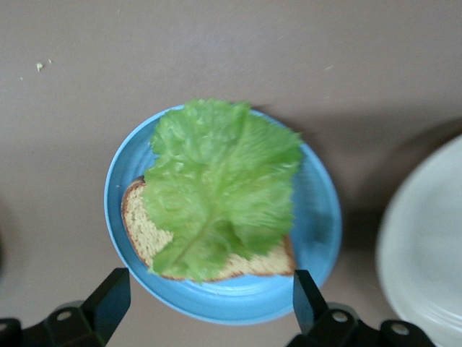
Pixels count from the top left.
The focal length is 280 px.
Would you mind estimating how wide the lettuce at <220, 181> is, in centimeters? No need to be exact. About 10 cm.
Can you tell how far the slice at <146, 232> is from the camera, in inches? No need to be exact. About 9 in.
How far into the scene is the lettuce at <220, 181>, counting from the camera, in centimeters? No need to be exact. About 20 cm.
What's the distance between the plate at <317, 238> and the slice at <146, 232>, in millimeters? About 136 mm.
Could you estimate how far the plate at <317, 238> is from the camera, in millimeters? About 214 mm.
